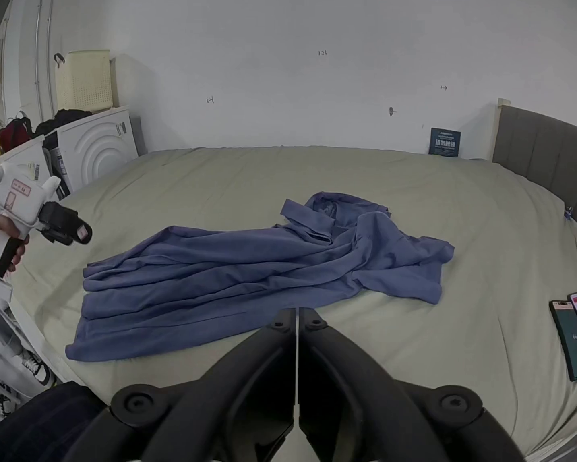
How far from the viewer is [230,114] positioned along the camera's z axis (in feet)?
3.744

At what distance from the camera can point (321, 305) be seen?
30.0 cm

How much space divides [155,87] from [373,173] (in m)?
1.430

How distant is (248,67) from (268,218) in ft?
3.158

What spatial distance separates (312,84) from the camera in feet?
3.160

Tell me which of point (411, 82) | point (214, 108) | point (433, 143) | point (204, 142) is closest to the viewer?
point (411, 82)

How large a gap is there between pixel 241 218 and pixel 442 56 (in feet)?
3.871

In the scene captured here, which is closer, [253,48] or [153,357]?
[153,357]

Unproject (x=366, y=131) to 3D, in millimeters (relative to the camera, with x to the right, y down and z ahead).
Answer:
(389, -497, 1029)

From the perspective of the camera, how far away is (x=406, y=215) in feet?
1.541

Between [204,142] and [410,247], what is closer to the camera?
[410,247]

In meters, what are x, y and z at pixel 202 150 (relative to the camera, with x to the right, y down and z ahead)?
(-0.451, -0.410, 1.091)

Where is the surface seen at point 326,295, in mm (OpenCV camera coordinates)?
(52, 90, 305)

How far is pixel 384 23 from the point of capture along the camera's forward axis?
700 millimetres

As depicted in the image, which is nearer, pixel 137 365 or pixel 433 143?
pixel 137 365

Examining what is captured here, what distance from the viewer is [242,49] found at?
0.922 metres

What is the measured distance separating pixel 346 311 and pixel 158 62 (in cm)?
163.9

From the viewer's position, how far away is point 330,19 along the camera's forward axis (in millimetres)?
752

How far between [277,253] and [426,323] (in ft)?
0.775

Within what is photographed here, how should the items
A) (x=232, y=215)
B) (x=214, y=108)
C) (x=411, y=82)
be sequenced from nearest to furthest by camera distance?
(x=232, y=215) → (x=411, y=82) → (x=214, y=108)

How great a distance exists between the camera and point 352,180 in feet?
2.138

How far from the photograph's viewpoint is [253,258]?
347 mm

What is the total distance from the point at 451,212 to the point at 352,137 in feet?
2.435
